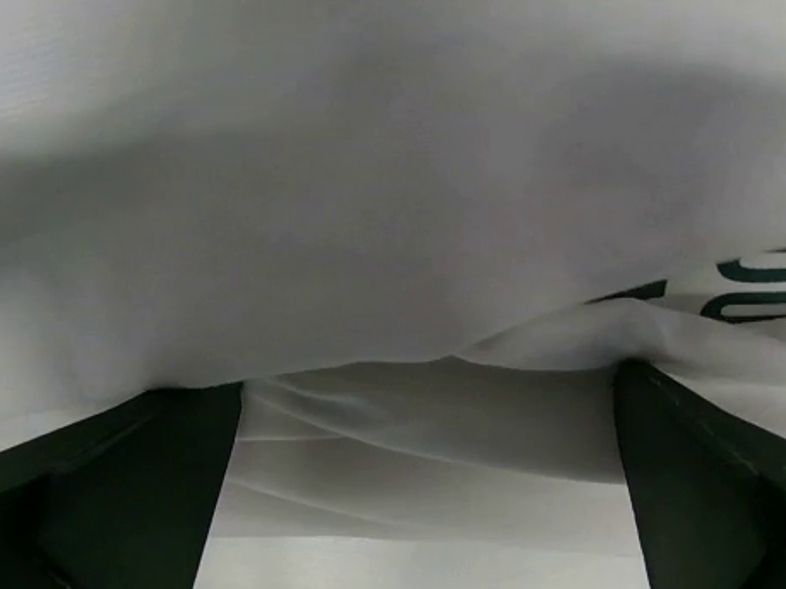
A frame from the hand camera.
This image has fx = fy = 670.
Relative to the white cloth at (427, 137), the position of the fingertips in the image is lower.
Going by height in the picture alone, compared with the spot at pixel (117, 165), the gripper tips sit lower.
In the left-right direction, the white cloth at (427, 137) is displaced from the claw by 0.2 cm right.
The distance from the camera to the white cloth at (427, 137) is 10.3 cm.
